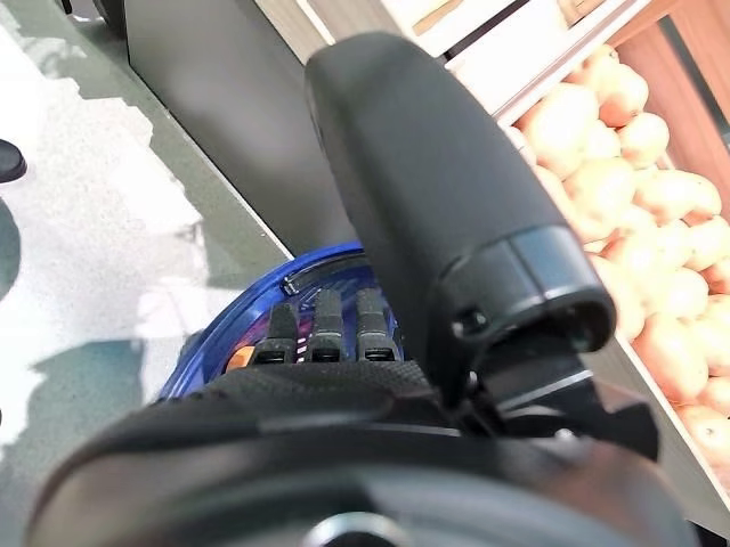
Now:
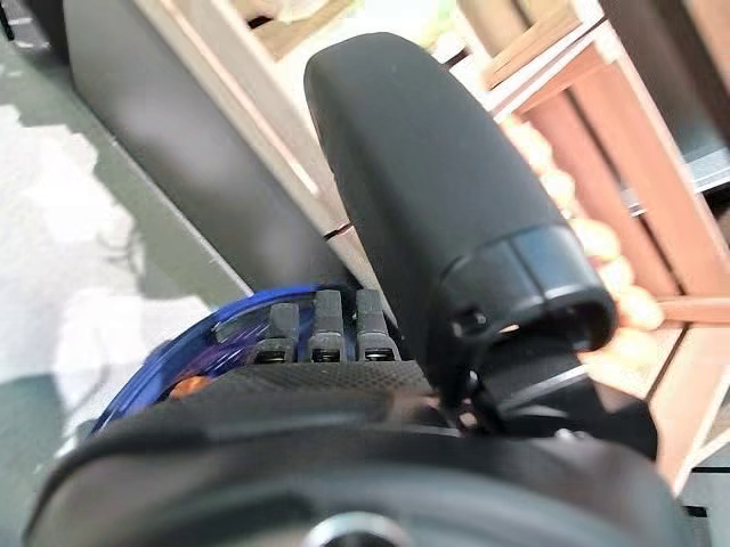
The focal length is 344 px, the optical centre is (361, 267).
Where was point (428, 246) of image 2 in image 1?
on the gripper
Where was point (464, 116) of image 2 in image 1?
on the gripper
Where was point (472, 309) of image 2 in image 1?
on the gripper
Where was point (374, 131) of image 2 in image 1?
on the gripper
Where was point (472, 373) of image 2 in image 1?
on the gripper
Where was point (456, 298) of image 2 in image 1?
on the gripper
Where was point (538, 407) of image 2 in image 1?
on the gripper
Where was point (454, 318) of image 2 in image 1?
on the gripper
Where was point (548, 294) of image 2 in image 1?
on the gripper
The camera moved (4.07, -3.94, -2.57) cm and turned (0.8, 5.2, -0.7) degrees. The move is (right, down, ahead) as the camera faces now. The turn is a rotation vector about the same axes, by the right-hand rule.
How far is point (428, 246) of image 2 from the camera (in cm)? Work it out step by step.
In image 1: it moves with the camera, so can't triangulate
Depth by eye ≈ 5.7 cm
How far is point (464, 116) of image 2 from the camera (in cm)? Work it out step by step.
In image 1: it moves with the camera, so can't triangulate
Depth by eye ≈ 6.8 cm
